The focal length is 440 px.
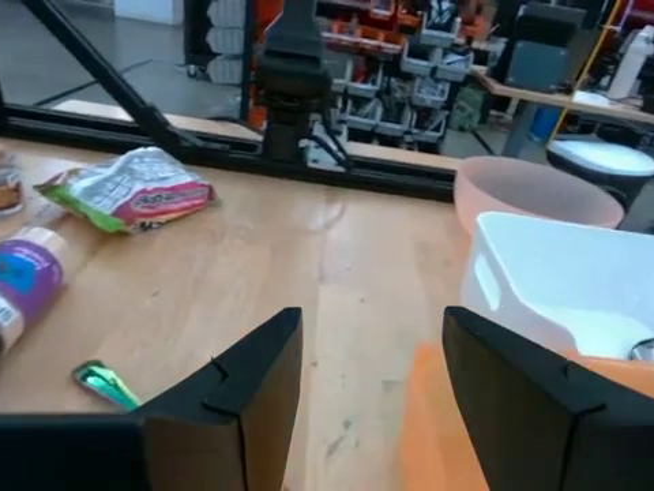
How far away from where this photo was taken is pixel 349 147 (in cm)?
66.6

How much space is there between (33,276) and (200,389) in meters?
0.270

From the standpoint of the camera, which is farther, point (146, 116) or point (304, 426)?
point (146, 116)

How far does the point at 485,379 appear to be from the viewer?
0.082 m

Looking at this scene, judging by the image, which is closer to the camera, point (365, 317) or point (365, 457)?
point (365, 457)

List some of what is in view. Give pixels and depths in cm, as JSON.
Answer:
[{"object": "pink bowl", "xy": [532, 192], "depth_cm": 52.5}]

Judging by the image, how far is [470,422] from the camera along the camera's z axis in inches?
3.55

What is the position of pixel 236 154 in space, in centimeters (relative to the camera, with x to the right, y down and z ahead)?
(-11.2, -11.2, 54.4)

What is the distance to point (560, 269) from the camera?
371 mm

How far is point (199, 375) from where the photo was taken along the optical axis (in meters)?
0.069

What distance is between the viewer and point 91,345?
0.930 feet

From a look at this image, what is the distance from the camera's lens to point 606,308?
1.279 feet

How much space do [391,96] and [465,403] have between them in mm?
2159

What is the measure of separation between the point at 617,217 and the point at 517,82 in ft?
5.826

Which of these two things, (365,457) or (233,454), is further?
(365,457)

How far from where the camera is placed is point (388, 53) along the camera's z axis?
1981 mm

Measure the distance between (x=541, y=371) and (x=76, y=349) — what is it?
0.288m

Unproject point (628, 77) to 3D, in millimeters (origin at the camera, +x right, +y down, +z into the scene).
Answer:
(1475, -823, 2128)
